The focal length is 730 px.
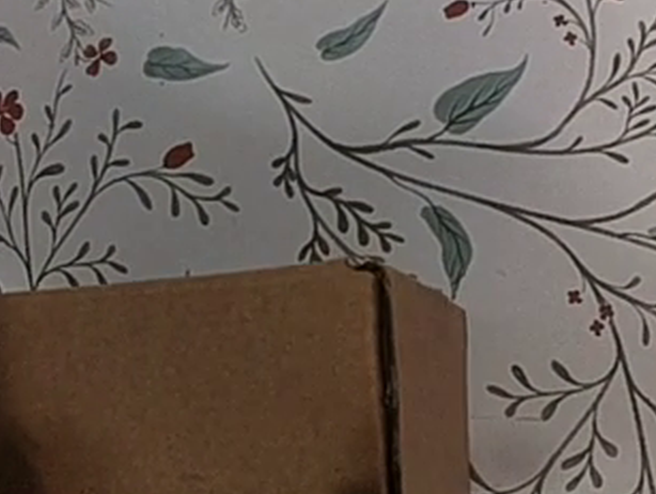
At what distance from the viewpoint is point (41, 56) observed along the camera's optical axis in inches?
10.14

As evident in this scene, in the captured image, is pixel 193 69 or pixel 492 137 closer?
pixel 492 137

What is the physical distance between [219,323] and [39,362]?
3.4cm

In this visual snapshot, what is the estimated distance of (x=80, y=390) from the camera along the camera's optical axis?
114 mm

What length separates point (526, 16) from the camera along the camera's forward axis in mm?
208

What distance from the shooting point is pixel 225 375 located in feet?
0.354

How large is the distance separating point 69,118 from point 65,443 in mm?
164

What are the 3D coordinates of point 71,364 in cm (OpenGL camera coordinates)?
(-4.2, -2.0, -11.5)

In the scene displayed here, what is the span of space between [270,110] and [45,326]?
0.126 m

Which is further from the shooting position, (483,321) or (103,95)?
(103,95)

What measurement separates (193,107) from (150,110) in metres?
0.016

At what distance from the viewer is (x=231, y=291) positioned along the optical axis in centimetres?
11.0

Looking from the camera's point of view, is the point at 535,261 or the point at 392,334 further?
the point at 535,261

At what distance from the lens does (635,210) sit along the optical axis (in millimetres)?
191

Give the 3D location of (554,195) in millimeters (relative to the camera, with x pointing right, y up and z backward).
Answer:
(64, 14, -198)

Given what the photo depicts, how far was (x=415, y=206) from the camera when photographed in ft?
0.685

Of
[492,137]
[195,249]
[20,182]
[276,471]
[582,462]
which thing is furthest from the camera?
[20,182]

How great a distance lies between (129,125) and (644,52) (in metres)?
0.168

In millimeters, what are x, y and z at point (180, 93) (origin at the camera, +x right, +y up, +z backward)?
(-49, 51, -236)

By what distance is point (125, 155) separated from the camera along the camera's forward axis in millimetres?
239

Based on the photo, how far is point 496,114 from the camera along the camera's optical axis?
0.206 meters

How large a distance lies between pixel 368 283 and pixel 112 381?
44 mm

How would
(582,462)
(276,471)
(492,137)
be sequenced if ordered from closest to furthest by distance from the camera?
(276,471) < (582,462) < (492,137)
